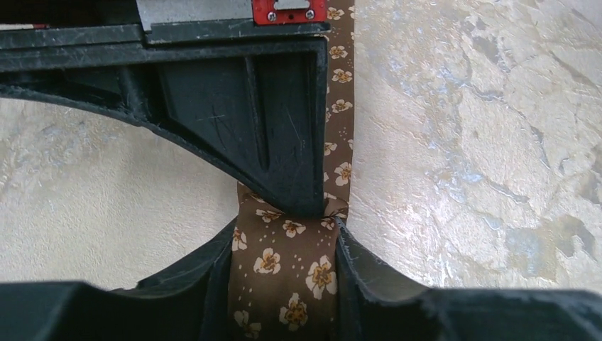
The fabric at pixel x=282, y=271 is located 5.0 centimeters from the end effector's fingertips.
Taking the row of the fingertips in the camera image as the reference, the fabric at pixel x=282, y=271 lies below it.
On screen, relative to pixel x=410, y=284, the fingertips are higher.
